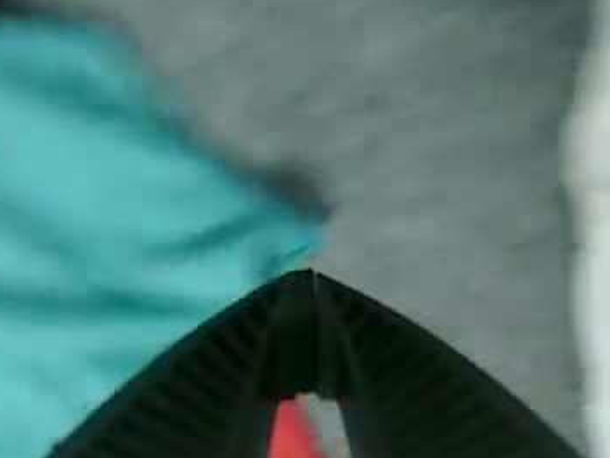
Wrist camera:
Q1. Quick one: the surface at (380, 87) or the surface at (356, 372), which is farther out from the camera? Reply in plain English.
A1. Looks like the surface at (380, 87).

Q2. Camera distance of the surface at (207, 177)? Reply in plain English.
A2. Maybe 23.6 cm.

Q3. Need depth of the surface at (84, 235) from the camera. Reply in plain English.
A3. Roughly 24.3 cm.

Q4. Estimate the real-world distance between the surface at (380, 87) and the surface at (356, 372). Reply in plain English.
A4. The distance is about 14.4 cm.

